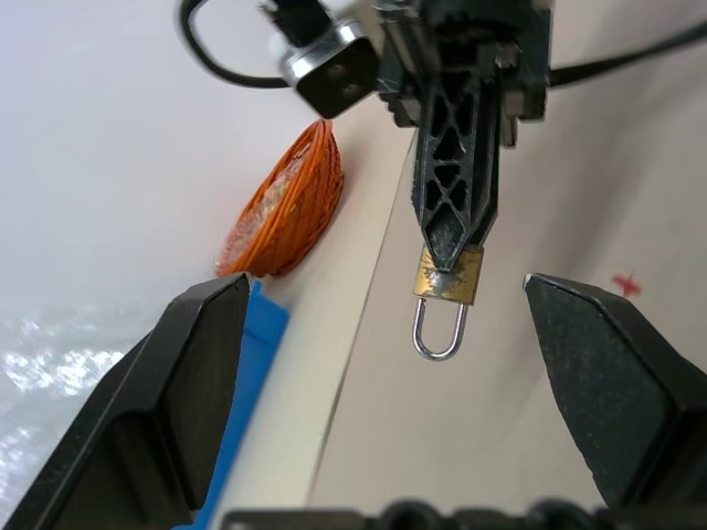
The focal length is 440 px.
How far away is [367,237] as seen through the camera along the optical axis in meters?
0.424

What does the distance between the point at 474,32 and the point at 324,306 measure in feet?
1.031

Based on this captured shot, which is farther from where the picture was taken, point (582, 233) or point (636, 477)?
point (582, 233)

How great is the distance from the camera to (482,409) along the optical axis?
0.207 m

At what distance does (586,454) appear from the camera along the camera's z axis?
0.079 m

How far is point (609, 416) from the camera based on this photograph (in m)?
0.073

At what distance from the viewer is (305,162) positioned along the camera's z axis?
0.500m

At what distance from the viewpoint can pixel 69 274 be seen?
0.563 m

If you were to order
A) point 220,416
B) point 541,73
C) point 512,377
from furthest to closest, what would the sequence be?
point 512,377 > point 541,73 > point 220,416

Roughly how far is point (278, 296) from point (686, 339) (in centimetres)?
45.6

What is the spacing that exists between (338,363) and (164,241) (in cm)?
41.7

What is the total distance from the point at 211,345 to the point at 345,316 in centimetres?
30.3

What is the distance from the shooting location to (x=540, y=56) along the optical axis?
145mm

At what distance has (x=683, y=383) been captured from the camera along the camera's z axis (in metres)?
0.062

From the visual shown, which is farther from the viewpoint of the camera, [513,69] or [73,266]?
[73,266]

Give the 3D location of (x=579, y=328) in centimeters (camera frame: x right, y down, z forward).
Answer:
(4.3, 1.1, 8.2)

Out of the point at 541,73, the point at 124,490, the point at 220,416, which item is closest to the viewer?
the point at 124,490

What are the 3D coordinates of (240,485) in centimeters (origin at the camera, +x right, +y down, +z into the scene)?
(-9.8, 19.0, 37.7)

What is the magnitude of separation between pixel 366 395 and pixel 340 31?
0.216m

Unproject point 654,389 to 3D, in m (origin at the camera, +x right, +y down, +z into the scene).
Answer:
(0.045, 0.018, 0.063)

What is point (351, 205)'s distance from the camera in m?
0.506

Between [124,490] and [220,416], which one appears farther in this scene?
[220,416]

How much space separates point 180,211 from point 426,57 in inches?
23.51
